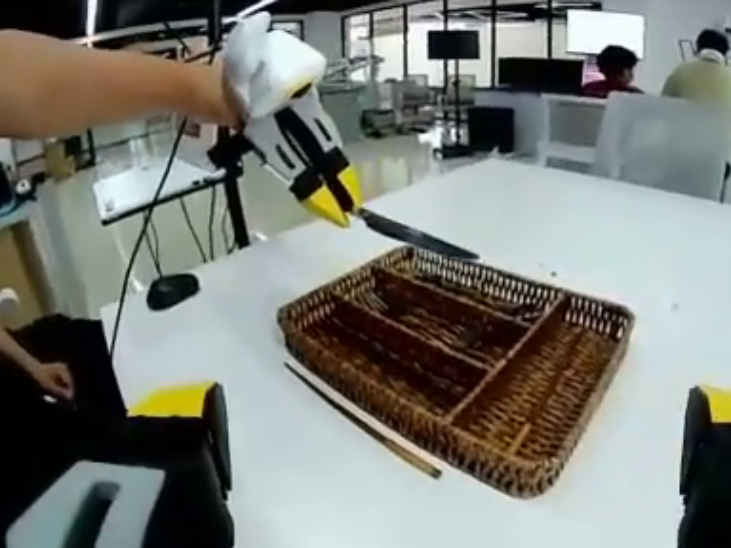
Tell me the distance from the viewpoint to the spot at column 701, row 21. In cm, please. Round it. 279
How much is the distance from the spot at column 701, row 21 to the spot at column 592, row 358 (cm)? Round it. 533
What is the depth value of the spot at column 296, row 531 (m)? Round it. 0.28
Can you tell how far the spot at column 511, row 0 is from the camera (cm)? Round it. 474
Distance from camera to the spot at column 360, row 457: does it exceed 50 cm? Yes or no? no
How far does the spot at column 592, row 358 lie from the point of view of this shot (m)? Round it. 0.40
